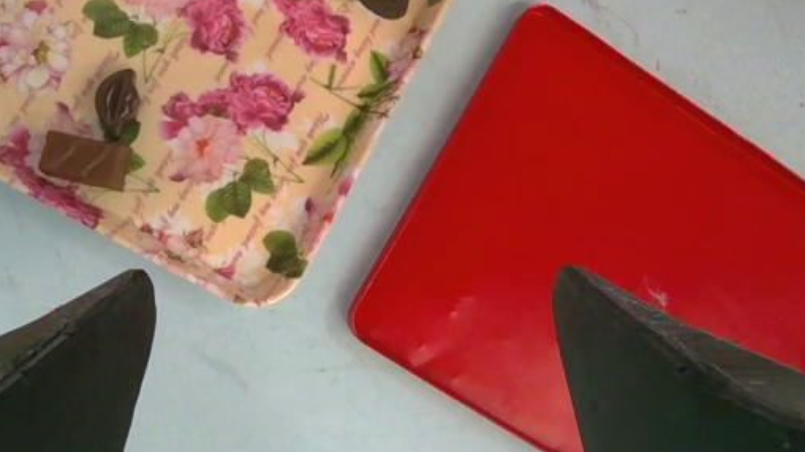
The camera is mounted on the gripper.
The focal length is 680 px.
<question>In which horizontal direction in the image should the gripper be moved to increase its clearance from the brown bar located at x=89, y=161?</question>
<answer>right</answer>
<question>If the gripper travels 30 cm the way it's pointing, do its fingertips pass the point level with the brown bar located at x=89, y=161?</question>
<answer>Yes</answer>
